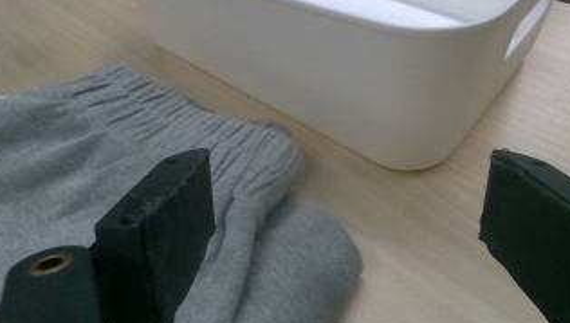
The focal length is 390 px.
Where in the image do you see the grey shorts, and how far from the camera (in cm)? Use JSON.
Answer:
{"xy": [38, 172], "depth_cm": 20.4}

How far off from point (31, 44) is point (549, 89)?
41.6 centimetres

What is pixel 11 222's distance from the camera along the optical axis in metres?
0.20

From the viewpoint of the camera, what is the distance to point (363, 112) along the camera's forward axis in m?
0.19

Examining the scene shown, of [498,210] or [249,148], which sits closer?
[498,210]

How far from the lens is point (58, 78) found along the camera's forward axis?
313 millimetres

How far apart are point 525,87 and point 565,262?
0.23 metres

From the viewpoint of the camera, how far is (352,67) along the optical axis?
0.17 metres

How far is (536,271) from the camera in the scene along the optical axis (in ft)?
0.25

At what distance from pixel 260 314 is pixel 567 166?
18.5 cm

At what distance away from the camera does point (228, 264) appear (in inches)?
6.22

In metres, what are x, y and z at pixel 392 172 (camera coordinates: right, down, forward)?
(0.061, 0.006, 0.219)

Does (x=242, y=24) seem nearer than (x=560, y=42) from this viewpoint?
Yes

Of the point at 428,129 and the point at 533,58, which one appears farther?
the point at 533,58

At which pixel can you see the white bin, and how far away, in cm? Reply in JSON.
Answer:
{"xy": [363, 27], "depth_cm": 15.1}

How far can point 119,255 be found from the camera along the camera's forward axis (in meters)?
0.07

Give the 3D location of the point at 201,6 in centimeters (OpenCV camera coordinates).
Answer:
(-4.8, -8.9, 22.5)

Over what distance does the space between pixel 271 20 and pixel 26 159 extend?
0.14 meters

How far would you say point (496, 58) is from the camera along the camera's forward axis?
6.74 inches
